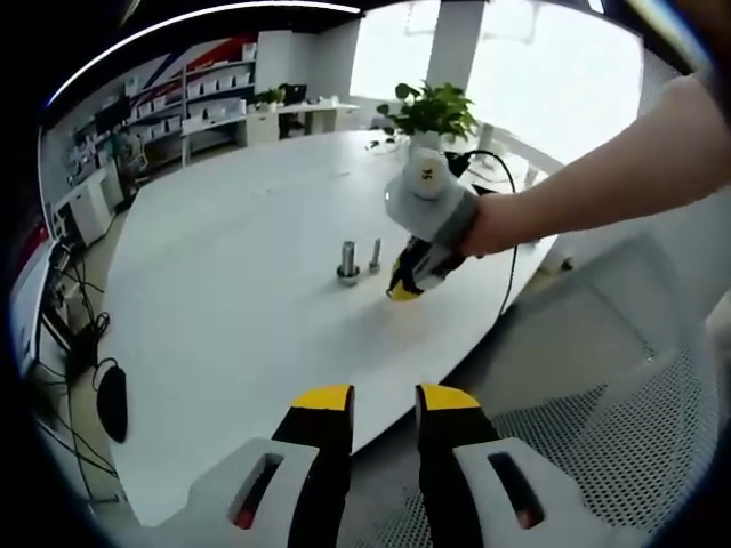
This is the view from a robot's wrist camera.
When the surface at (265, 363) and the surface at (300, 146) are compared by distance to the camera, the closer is the surface at (265, 363).
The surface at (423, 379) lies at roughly 0.28 m from the camera.
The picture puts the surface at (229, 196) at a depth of 0.55 m.
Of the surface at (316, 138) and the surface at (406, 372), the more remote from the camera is the surface at (316, 138).
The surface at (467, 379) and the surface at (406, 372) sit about 0.08 m from each other.
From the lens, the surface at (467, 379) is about 0.28 m away.
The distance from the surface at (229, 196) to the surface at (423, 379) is 0.65 m.
